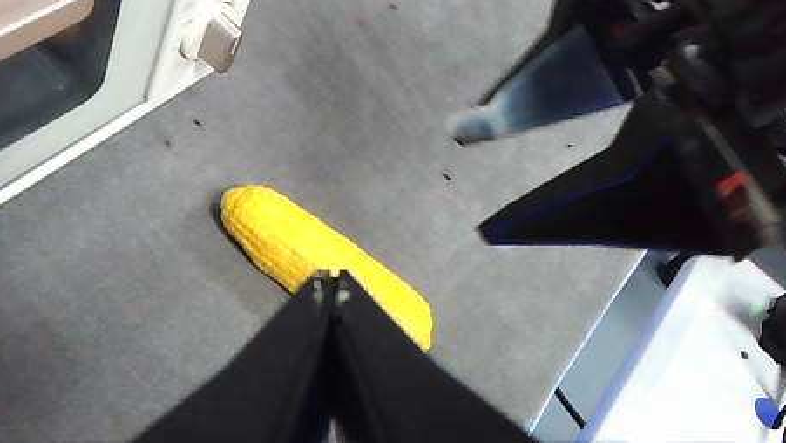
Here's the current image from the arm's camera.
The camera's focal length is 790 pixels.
does the corn fall within 12 cm of gripper tips
Yes or no? Answer: no
